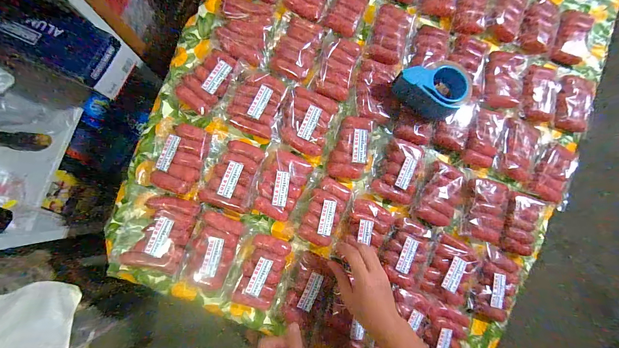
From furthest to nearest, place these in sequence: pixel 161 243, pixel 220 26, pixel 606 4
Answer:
1. pixel 606 4
2. pixel 220 26
3. pixel 161 243

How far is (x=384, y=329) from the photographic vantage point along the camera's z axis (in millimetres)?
407

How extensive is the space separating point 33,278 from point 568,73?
4.456 ft

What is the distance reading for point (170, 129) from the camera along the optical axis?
0.506 meters

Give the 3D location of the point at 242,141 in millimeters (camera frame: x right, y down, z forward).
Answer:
(-137, -67, 542)

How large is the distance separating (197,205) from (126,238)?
13.5 cm

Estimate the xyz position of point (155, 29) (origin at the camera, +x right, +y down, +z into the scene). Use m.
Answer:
(-0.447, -0.421, 0.773)

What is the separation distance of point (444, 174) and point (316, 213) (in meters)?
0.284

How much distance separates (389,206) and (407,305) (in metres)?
0.197

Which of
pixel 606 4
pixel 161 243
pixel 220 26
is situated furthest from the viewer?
pixel 606 4

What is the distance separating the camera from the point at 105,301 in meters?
0.686

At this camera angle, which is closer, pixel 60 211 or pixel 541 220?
pixel 541 220

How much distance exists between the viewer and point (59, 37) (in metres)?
0.536

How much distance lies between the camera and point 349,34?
58.2 cm

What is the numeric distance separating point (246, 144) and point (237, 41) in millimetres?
211

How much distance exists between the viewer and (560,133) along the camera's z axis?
0.624 metres

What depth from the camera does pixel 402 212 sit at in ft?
1.840

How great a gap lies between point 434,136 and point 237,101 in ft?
1.403

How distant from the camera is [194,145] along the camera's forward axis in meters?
0.510

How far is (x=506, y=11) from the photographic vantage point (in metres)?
0.618

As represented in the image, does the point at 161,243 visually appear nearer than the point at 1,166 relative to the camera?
Yes

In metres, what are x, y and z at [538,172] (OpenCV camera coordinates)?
(0.510, -0.004, 0.591)

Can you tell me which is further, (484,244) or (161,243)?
(484,244)
